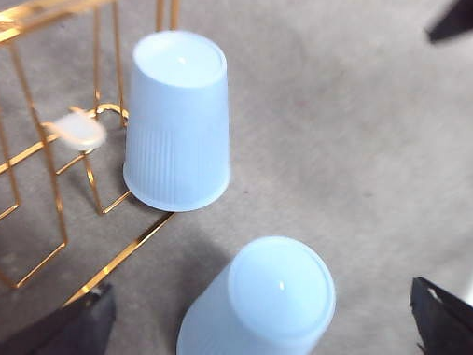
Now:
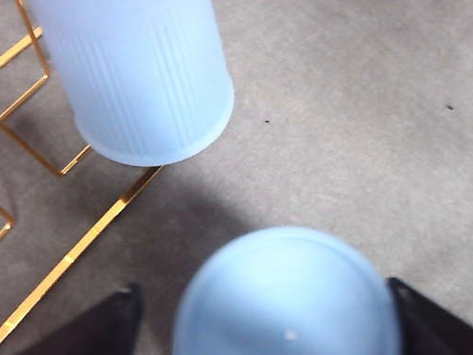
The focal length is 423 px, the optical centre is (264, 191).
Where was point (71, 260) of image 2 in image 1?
[105, 273]
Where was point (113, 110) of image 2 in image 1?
[164, 171]
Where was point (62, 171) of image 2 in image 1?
[104, 211]
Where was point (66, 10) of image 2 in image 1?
[159, 115]
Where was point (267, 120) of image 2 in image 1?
[246, 191]
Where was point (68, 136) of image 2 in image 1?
[106, 189]
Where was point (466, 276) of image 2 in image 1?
[376, 307]
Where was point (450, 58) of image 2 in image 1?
[369, 163]
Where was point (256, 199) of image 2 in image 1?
[236, 243]
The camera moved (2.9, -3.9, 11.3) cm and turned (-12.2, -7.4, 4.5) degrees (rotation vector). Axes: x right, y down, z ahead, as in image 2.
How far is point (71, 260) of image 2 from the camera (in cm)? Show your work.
Same point in image 1: (105, 273)
Lens distortion: small
With the camera's turn undone = (105, 273) rotated by (12.2, 7.4, -4.5) degrees = (170, 190)
Shift in x = 170 - 71 = 99 px
Pixels from centre = 170 - 264 = -94 px
Depth = (focal length × move right - pixels from centre × move ahead) / shift = (423 × 2.9 - (-94) × 11.3) / 99 = (1226.7 - (-1062.2)) / 99 = 2288.9 / 99 = 23.1 cm
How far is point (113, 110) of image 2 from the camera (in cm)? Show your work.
Same point in image 1: (164, 171)
Lens distortion: small
With the camera's turn undone = (164, 171) rotated by (12.2, 7.4, -4.5) degrees = (213, 86)
Shift in x = 213 - 113 = 100 px
Pixels from centre = 213 - 264 = -51 px
Depth = (focal length × move right - pixels from centre × move ahead) / shift = (423 × 2.9 - (-51) × 11.3) / 100 = (1226.7 - (-576.3)) / 100 = 1803 / 100 = 18.0 cm
